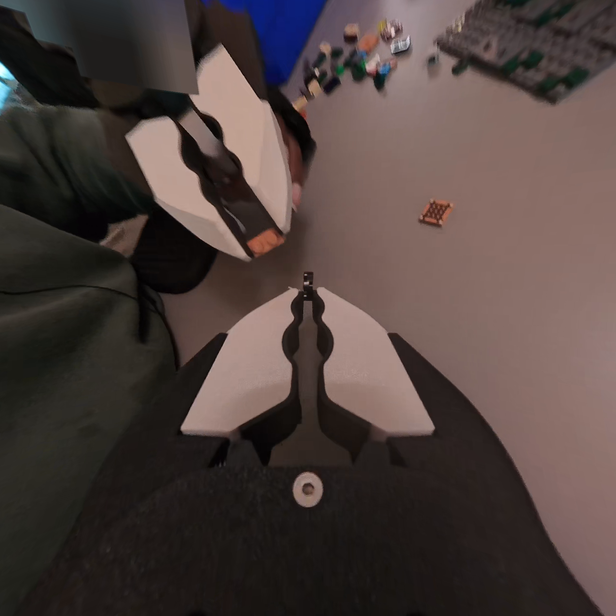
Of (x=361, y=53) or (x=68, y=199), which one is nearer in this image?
(x=361, y=53)

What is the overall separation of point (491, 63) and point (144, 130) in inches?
9.18

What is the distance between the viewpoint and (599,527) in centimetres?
10.1

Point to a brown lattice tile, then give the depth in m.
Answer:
(435, 213), 0.172 m

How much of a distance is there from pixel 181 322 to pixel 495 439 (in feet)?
0.960

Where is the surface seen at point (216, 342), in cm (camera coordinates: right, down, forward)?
(-3.2, 1.2, 9.1)

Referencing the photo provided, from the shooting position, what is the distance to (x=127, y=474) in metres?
0.055

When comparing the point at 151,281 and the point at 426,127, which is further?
the point at 151,281

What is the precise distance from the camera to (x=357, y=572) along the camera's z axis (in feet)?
0.131

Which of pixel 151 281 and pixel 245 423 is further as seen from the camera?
pixel 151 281

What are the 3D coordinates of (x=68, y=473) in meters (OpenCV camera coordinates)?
(-0.156, 0.108, 0.169)

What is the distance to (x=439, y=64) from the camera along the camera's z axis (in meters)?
0.213

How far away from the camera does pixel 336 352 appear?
87 mm

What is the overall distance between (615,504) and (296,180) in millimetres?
205

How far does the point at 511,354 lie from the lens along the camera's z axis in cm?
13.1

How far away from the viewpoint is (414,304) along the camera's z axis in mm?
164

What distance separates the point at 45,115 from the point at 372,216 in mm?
368

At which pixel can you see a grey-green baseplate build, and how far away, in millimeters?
[533,46], 170 millimeters

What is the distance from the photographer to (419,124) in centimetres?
20.5
